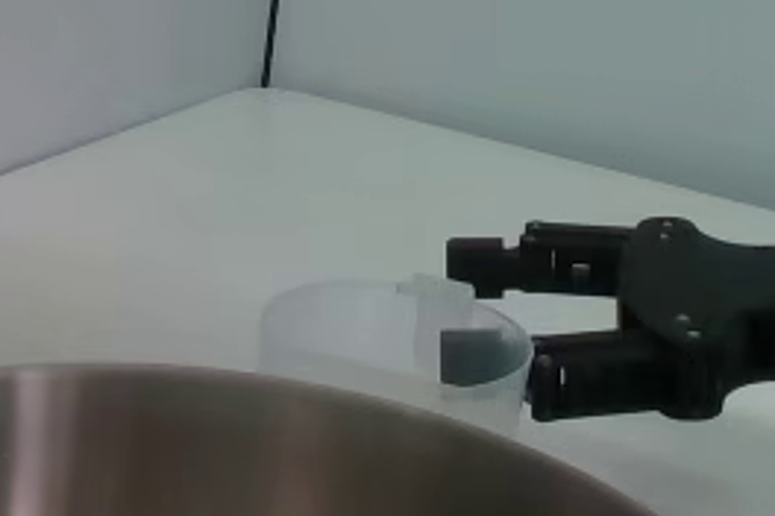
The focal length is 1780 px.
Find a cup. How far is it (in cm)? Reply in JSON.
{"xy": [356, 326], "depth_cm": 49.5}
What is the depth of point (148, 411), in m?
0.392
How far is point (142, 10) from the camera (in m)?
0.844
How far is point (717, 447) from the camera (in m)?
0.606
